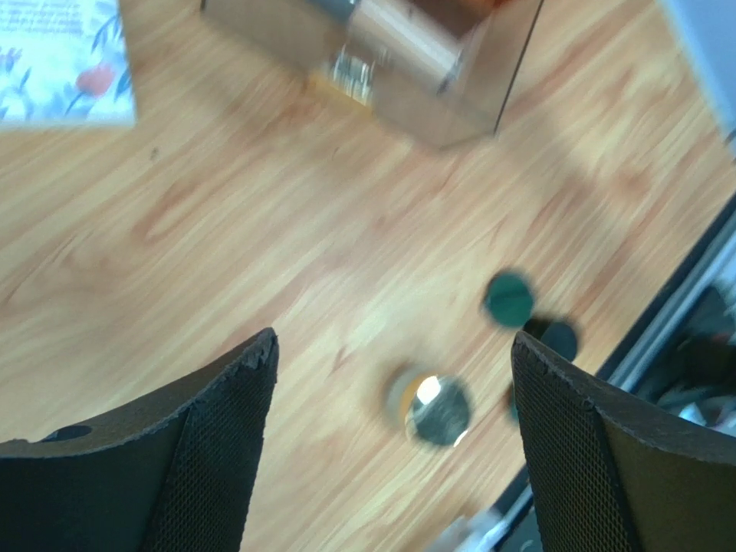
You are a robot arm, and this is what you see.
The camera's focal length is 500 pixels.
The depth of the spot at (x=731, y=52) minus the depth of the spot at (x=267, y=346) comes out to 41.4 cm.
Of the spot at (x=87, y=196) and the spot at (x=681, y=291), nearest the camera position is the spot at (x=87, y=196).
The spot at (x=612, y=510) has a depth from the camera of 7.8 cm.
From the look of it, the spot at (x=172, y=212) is 33.7 cm from the camera.
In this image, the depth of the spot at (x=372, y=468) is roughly 39.3 cm.
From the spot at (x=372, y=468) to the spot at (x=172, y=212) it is 24.3 cm.
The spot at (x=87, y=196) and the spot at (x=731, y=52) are 67.5 cm apart.
